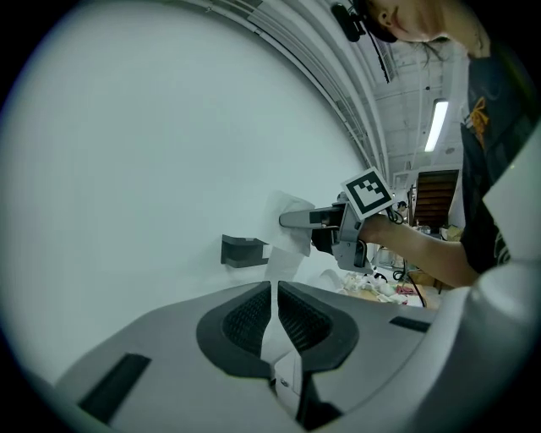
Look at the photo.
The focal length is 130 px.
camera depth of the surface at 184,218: 12.7 inches
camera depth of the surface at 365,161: 86.8 inches
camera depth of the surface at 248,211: 18.3 inches
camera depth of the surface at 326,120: 41.0 inches
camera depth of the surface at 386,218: 6.5 inches
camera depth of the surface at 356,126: 54.3 inches
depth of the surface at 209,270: 14.3 inches
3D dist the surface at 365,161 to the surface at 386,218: 116.4 inches
